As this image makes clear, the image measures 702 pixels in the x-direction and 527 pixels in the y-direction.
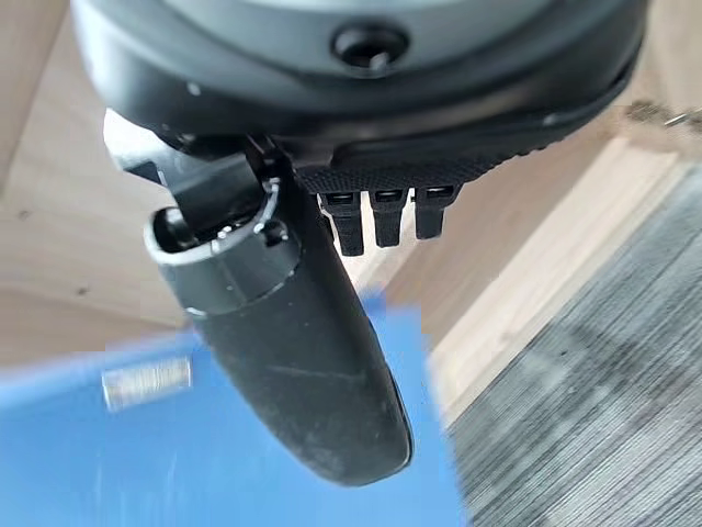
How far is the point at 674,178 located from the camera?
48.6cm

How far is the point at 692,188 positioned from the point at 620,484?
42.4 centimetres

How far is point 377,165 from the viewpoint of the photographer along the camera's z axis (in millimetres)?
62

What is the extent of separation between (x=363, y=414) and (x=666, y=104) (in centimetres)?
58.4

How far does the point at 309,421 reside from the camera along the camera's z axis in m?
0.073

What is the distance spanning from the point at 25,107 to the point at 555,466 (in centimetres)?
83.4

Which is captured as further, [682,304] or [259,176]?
[682,304]

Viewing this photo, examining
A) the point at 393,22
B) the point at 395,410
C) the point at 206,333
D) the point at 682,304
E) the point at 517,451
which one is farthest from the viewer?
the point at 517,451

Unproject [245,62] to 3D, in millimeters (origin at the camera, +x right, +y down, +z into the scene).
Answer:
(-13, -25, 40)

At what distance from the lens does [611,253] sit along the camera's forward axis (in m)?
0.521

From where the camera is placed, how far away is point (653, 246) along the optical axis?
0.484 metres

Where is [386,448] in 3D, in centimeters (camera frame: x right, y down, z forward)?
(0.9, 4.5, 8.5)

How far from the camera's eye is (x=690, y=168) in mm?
474

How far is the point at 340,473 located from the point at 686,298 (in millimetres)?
573

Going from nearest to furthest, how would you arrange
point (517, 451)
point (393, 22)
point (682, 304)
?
point (393, 22), point (682, 304), point (517, 451)

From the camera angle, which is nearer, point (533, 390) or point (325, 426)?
point (325, 426)

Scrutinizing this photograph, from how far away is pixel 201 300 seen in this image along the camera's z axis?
0.057 metres

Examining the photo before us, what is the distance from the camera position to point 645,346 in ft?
1.504

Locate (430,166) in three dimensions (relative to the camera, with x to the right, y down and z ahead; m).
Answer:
(0.016, -0.022, 0.067)

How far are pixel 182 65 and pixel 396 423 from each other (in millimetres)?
84

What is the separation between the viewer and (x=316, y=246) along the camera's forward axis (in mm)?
63

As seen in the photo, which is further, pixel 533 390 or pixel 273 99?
pixel 533 390

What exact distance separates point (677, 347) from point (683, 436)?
11.0 cm
